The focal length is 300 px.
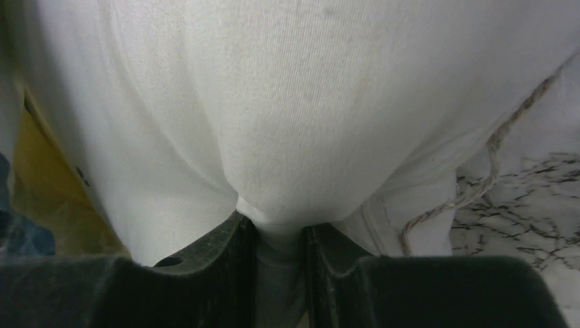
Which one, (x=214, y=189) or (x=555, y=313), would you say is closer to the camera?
(x=555, y=313)

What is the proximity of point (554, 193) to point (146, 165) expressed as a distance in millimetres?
204

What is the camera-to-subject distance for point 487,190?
0.537ft

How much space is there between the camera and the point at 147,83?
128mm

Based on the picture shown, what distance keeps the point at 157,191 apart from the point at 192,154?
0.135 ft

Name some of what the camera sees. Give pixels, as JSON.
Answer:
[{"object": "frayed thread", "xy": [492, 157]}]

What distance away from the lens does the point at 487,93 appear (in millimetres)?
116

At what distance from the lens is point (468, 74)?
4.11 inches

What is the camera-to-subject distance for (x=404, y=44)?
3.64 inches

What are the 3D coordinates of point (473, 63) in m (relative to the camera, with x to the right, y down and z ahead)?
(0.064, -0.036, 0.104)

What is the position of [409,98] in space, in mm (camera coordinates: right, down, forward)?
(39, -23, 99)

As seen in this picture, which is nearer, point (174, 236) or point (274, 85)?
point (274, 85)

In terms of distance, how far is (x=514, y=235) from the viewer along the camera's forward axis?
0.16 meters

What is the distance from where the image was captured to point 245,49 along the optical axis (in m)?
0.10

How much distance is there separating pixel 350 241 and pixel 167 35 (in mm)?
101

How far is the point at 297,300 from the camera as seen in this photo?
0.13m

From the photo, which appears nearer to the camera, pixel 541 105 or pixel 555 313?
pixel 555 313
